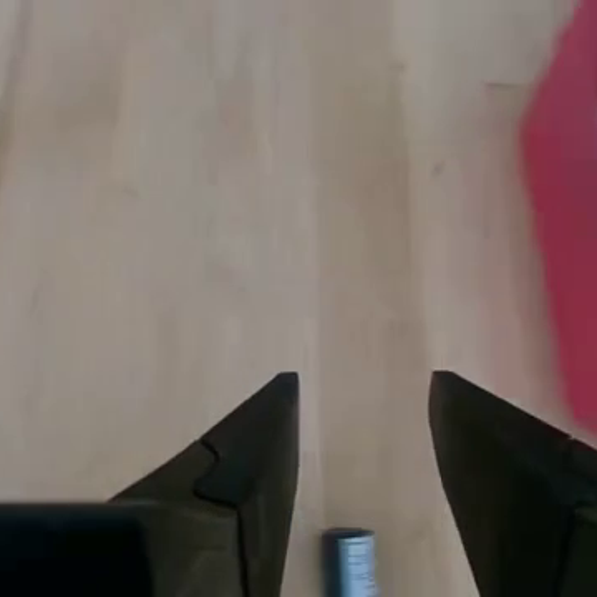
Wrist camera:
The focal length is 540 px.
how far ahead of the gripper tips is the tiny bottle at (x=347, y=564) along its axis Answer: 5.1 cm.
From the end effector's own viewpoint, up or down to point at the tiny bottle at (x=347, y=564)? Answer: Down.
